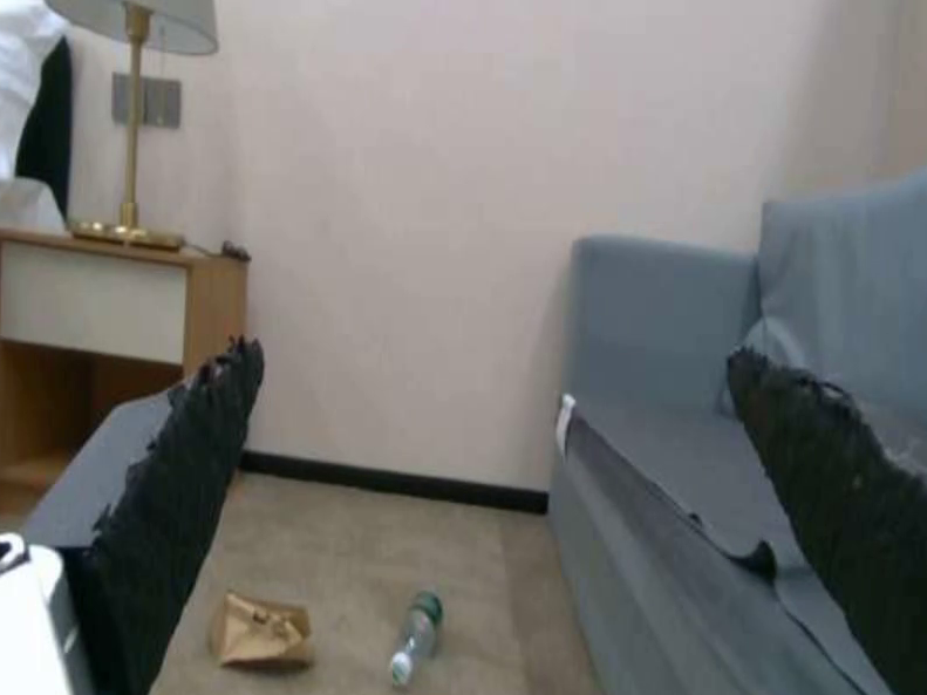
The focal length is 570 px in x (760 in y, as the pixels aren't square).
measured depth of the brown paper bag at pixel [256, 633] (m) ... 0.850
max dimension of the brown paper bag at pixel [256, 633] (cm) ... 15.7
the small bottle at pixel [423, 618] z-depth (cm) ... 92.3
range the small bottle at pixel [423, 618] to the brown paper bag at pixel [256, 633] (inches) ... 10.2
